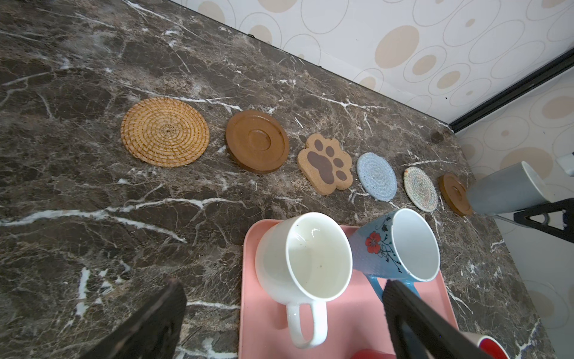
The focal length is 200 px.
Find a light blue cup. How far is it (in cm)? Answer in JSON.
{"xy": [393, 244], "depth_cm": 23.0}
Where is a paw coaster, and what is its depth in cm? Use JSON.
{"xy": [323, 161], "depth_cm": 37.8}
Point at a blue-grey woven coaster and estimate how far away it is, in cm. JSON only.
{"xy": [375, 172], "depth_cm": 42.9}
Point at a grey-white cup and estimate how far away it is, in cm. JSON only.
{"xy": [513, 190], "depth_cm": 37.0}
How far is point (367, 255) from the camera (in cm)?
26.6
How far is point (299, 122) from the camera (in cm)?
40.3
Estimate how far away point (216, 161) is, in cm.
29.6
